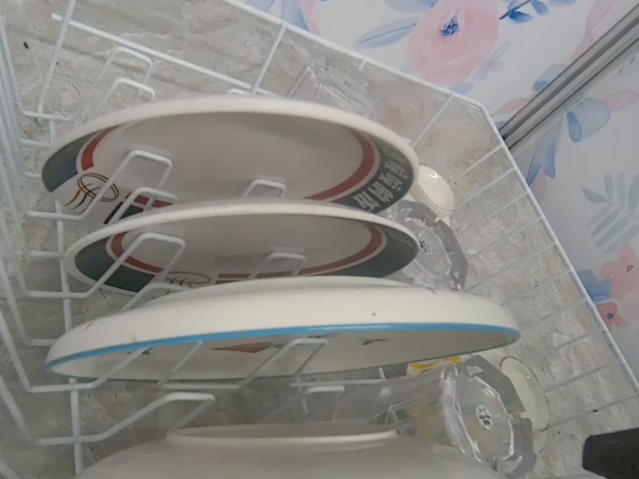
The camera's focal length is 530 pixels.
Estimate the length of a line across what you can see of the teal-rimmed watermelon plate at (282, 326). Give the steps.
Physical span ≈ 15.9 cm
Edges: (55, 341), (511, 313)
Apparent span = √((511 − 55)² + (341 − 313)²) = 457 px
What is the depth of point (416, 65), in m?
0.75
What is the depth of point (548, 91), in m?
0.84
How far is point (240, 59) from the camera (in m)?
0.55
